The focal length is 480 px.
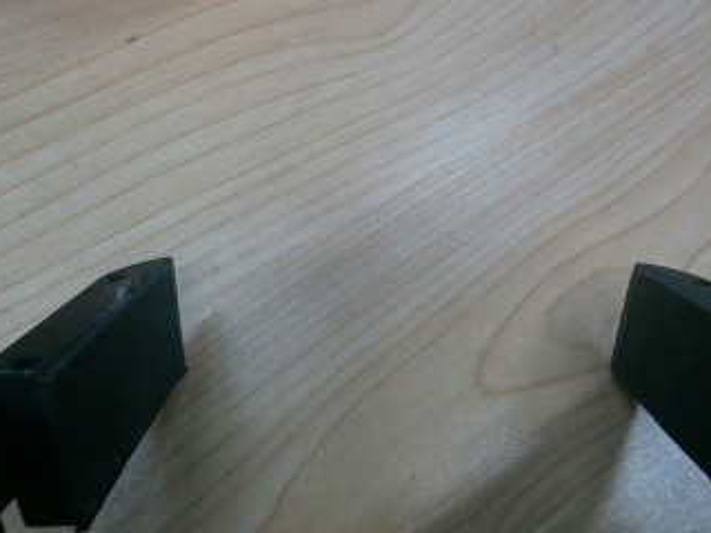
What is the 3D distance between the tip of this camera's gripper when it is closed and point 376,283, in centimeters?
0.9

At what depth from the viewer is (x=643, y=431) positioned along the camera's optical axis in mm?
94

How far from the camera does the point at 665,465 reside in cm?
9.1

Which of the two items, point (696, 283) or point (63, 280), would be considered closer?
point (696, 283)

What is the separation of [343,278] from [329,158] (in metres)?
0.03

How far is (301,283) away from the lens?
107 millimetres

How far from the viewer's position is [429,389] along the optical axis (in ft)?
0.32

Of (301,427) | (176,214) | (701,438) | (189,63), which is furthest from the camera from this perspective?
(189,63)

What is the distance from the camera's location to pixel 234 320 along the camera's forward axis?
0.10 m

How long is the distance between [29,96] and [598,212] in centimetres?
15.2

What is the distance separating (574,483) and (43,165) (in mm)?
140

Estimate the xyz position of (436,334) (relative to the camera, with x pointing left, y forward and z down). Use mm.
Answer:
(-17, 102, 14)

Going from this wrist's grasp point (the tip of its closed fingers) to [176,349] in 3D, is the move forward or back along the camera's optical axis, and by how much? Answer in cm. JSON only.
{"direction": "back", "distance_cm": 2.0}

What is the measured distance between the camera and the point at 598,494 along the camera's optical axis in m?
0.09

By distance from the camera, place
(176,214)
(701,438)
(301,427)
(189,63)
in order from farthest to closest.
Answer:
(189,63) > (176,214) > (301,427) > (701,438)

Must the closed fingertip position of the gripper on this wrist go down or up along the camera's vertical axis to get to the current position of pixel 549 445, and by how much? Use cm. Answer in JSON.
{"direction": "down", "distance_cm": 2.7}

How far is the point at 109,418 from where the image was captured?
0.225 ft

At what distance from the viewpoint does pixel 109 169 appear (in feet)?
0.39

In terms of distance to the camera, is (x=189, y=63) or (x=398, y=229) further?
(x=189, y=63)

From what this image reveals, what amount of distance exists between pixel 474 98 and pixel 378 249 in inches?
2.11

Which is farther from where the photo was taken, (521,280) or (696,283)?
(521,280)

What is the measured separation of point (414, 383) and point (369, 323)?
0.02m

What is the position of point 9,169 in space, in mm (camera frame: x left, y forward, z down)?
(87, 120, -24)

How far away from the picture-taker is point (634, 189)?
118 mm

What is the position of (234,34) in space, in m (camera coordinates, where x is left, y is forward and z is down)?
(0.036, 0.142, -0.069)

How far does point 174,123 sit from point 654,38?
140mm

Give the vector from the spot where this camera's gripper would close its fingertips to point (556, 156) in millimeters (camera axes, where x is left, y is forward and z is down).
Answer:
(-42, 9, -36)
